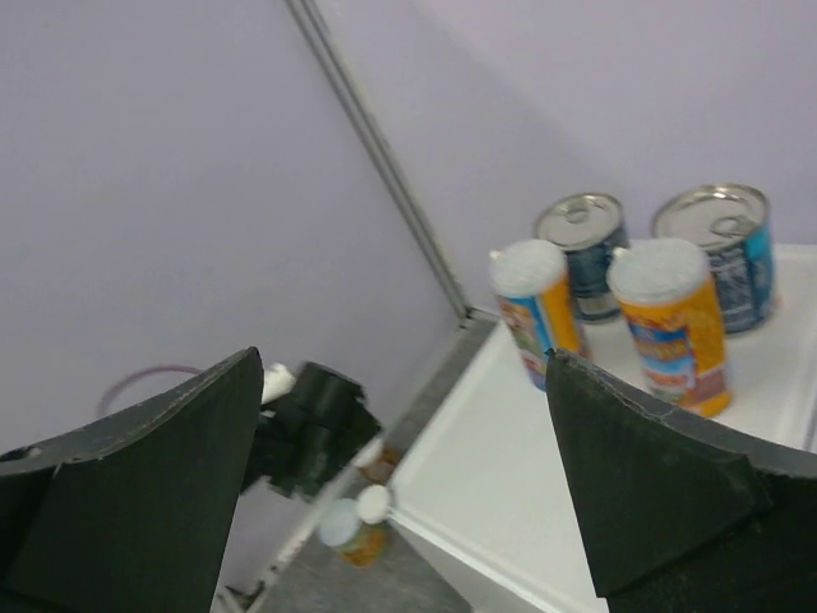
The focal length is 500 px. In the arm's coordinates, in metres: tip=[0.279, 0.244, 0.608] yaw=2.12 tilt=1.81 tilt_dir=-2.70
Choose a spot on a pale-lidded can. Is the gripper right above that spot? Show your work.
Pale-lidded can: pixel (582, 224)
Going straight down, the gripper lands: below the picture
Error right in the picture ≈ 0.106 m
Error up in the picture ≈ 0.332 m
Picture right, in the arm's axes = (cos(yaw), sin(yaw)) = (cos(2.12), sin(2.12)) = (-0.522, 0.853)
Picture up, in the arm's axes = (-sin(yaw), cos(yaw)) = (-0.853, -0.522)
Move = error right × picture right + error up × picture up = 0.106 × (-0.522, 0.853) + 0.332 × (-0.853, -0.522) = (-0.339, -0.083) m
Target = tip + move = (0.279, 0.244) + (-0.339, -0.083) = (-0.060, 0.161) m
Length of the move = √((-0.339)² + (-0.083)²) = 0.349 m
Lined up (within 0.02 m)? 0.349 ≥ 0.02, so no
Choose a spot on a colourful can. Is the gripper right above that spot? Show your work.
Colourful can: pixel (661, 284)
Going straight down, the gripper lands: below the picture
Error right in the picture ≈ 0.123 m
Error up in the picture ≈ 0.172 m
Picture right, in the arm's axes = (cos(yaw), sin(yaw)) = (cos(2.12), sin(2.12)) = (-0.522, 0.853)
Picture up, in the arm's axes = (-sin(yaw), cos(yaw)) = (-0.853, -0.522)
Move = error right × picture right + error up × picture up = 0.123 × (-0.522, 0.853) + 0.172 × (-0.853, -0.522) = (-0.211, 0.015) m
Target = tip + move = (0.279, 0.244) + (-0.211, 0.015) = (0.068, 0.259) m
Length of the move = √((-0.211)² + 0.015²) = 0.212 m
Lined up (within 0.02 m)? 0.212 ≥ 0.02, so no
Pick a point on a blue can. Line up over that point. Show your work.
Blue can: pixel (724, 216)
Going straight down, the gripper lands: below the picture
Error right in the picture ≈ 0.204 m
Error up in the picture ≈ 0.261 m
Picture right, in the arm's axes = (cos(yaw), sin(yaw)) = (cos(2.12), sin(2.12)) = (-0.522, 0.853)
Picture up, in the arm's axes = (-sin(yaw), cos(yaw)) = (-0.853, -0.522)
Move = error right × picture right + error up × picture up = 0.204 × (-0.522, 0.853) + 0.261 × (-0.853, -0.522) = (-0.329, 0.038) m
Target = tip + move = (0.279, 0.244) + (-0.329, 0.038) = (-0.050, 0.282) m
Length of the move = √((-0.329)² + 0.038²) = 0.331 m
Lined up before moving (within 0.02 m)? 0.331 ≥ 0.02, so no
